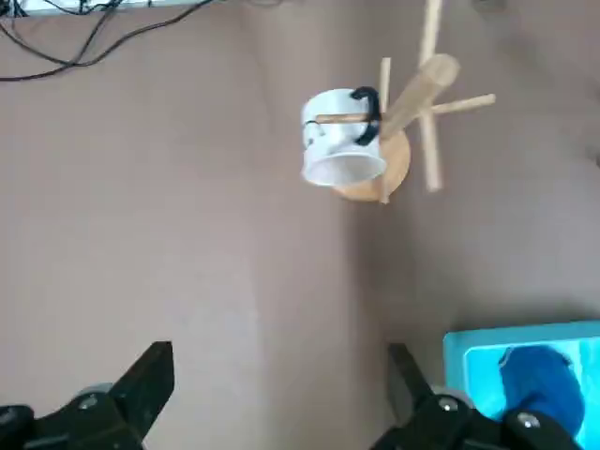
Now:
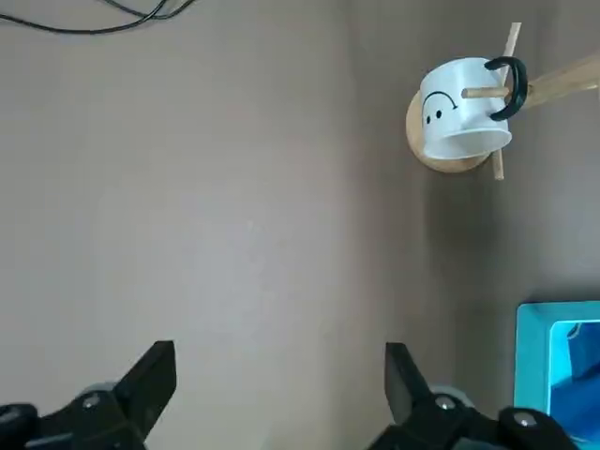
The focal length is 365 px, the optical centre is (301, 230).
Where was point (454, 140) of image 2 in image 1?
[329, 165]
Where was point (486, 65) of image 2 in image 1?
[351, 94]
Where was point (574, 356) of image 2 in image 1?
[505, 383]
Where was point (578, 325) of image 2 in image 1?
[505, 351]
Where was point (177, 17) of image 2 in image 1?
[97, 65]
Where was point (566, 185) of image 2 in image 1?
[478, 209]
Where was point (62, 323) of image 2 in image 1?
out of view
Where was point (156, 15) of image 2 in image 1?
[77, 63]
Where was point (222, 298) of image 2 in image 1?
[143, 333]
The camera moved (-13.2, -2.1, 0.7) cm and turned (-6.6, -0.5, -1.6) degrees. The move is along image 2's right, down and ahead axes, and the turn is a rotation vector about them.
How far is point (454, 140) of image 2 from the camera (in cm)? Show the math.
In image 1: (329, 165)
Lens distortion: small
Without the rotation = (329, 165) rotated by (6.6, 0.5, 1.6) degrees = (335, 121)
Shift in x = 335 - 454 = -119 px
Pixels from centre = 335 - 301 = 34 px
Depth = (focal length × move right - pixels from centre × move ahead) / shift = (365 × (-13.2) - 34 × 0.7) / (-119) = (-4818 - 23.8) / (-119) = -4841.8 / (-119) = 40.7 cm
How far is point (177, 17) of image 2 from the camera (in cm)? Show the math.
In image 1: (97, 65)
Lens distortion: small
Without the rotation = (97, 65) rotated by (6.6, 0.5, 1.6) degrees = (94, 6)
Shift in x = 94 - 177 = -83 px
Pixels from centre = 94 - 301 = -207 px
Depth = (focal length × move right - pixels from centre × move ahead) / shift = (365 × (-13.2) - (-207) × 0.7) / (-83) = (-4818 - (-144.9)) / (-83) = -4673.1 / (-83) = 56.3 cm
